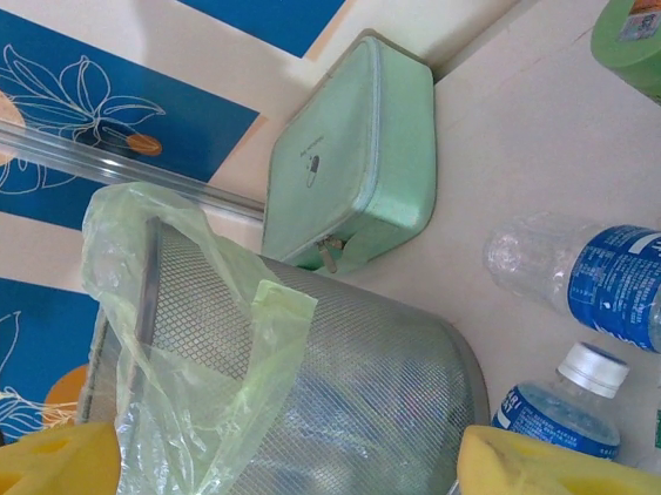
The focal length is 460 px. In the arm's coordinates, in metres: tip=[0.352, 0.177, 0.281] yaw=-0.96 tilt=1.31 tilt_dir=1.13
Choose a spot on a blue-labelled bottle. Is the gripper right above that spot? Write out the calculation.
Blue-labelled bottle: at (594, 272)
Spot straight below the gripper: right of the picture
Error right in the picture ≈ -0.026 m
Error up in the picture ≈ 0.115 m
Picture right, in the arm's axes = (cos(yaw), sin(yaw)) = (cos(-0.96), sin(-0.96)) = (0.574, -0.819)
Picture up, in the arm's axes = (-sin(yaw), cos(yaw)) = (0.819, 0.574)
Move = error right × picture right + error up × picture up = -0.026 × (0.574, -0.819) + 0.115 × (0.819, 0.574) = (0.079, 0.087) m
Target = tip + move = (0.352, 0.177) + (0.079, 0.087) = (0.431, 0.264) m
Length of the move = √(0.079² + 0.087²) = 0.118 m
Lined up (within 0.02 m)? 0.118 ≥ 0.02, so no
